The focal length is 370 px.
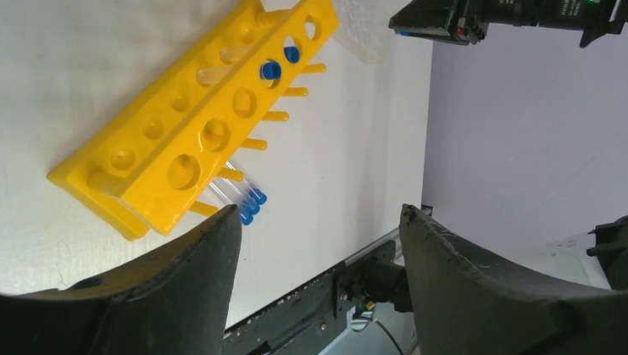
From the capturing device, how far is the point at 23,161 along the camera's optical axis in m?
0.228

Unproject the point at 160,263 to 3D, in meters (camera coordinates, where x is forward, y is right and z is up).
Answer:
(0.087, -0.036, -0.020)

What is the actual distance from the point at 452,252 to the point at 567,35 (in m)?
0.748

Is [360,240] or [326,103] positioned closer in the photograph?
[326,103]

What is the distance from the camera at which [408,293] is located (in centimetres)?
54.7

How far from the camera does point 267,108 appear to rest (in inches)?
10.39

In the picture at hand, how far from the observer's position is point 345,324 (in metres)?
0.590

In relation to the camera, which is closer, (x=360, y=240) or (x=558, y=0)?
(x=558, y=0)

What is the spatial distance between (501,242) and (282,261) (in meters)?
0.553

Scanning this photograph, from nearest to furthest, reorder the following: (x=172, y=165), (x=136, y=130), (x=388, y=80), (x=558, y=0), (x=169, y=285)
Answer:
(x=169, y=285) < (x=172, y=165) < (x=136, y=130) < (x=558, y=0) < (x=388, y=80)

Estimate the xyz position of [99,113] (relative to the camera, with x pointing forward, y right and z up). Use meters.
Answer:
(0.259, -0.151, 0.045)

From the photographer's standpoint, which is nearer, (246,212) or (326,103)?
(246,212)

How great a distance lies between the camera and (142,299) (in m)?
0.069

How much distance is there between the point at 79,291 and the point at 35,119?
0.215m

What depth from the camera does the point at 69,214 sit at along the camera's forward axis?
253mm

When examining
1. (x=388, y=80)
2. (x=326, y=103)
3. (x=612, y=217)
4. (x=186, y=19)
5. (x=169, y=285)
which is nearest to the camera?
(x=169, y=285)

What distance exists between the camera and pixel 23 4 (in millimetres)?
216

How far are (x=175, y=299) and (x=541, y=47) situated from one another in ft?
2.608

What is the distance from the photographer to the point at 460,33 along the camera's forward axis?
384mm

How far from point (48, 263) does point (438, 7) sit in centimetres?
42.2

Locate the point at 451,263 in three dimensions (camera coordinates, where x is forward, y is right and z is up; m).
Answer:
(0.088, 0.034, -0.021)

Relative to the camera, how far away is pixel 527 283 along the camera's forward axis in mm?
69

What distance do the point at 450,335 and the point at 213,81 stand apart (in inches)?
10.75
